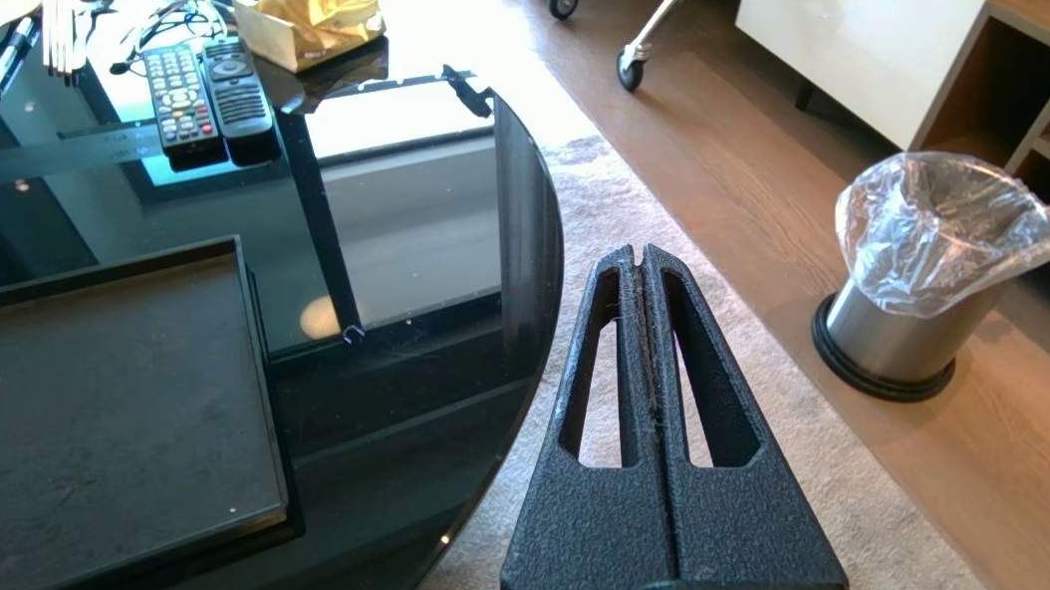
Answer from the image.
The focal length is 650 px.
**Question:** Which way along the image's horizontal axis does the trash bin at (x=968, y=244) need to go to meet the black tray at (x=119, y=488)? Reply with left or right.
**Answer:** Left

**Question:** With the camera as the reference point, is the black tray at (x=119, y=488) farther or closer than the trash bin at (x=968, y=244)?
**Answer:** Closer

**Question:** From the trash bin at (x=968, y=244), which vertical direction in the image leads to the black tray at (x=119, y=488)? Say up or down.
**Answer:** Down

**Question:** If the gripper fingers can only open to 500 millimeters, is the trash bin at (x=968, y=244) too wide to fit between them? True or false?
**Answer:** False

